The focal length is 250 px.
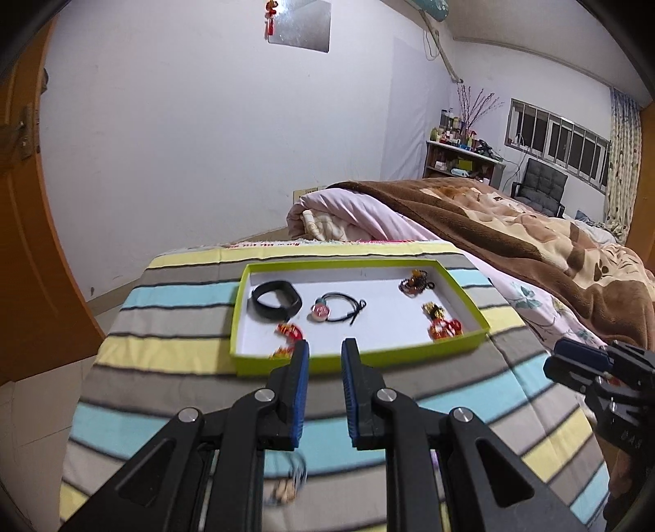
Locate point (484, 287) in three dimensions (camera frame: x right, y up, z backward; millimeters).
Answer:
(267, -11, -356)

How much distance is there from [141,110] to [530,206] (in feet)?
8.536

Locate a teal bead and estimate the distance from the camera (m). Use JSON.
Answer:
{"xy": [321, 301], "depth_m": 0.295}

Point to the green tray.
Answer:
(368, 359)

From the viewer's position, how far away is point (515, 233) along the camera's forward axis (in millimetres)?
636

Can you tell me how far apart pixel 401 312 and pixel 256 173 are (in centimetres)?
116.0

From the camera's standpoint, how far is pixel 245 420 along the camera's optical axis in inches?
2.49

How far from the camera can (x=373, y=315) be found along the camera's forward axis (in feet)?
0.978

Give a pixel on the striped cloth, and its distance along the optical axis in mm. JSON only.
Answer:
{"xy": [171, 356], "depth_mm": 226}

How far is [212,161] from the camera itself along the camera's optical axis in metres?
1.005

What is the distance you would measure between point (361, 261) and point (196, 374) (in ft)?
0.818

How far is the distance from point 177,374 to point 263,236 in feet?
4.175

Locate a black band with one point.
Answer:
(276,300)

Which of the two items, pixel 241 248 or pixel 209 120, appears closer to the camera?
pixel 241 248

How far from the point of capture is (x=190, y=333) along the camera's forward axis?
0.255 meters

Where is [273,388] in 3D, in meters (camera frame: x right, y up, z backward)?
(-0.018, -0.038, -0.083)

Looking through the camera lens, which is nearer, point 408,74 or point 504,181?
point 408,74

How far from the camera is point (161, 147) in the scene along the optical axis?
0.813 m

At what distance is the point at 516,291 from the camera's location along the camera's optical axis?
1.382ft

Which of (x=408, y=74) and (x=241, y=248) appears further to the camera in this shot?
(x=408, y=74)

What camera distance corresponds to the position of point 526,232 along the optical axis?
64.7 centimetres
